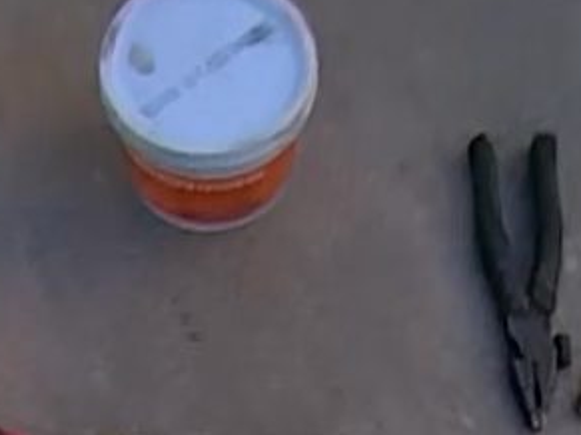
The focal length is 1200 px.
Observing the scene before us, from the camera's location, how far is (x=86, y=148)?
75.9cm

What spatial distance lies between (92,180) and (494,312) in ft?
0.86

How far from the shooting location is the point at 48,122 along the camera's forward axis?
75.5cm

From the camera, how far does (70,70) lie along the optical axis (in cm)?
75.1

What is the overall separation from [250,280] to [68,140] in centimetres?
14.8

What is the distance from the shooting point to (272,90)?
26.62 inches

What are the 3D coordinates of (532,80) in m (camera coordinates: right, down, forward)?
(0.167, -0.095, 0.863)

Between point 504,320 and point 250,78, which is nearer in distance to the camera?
point 250,78

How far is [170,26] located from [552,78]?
28.6cm

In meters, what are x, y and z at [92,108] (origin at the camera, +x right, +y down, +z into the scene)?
(-0.123, -0.068, 0.746)

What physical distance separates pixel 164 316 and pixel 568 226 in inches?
10.43

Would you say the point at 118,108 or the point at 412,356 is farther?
the point at 412,356

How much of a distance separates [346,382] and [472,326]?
87mm

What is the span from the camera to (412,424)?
724 millimetres

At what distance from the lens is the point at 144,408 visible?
2.357ft

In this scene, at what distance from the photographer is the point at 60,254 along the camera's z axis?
29.66 inches

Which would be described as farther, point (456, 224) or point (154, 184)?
point (456, 224)

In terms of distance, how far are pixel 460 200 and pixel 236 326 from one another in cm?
17.5

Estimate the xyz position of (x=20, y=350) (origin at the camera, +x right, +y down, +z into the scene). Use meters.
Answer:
(-0.163, 0.080, 0.715)

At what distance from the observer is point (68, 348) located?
72.6 cm

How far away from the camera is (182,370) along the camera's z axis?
0.73m
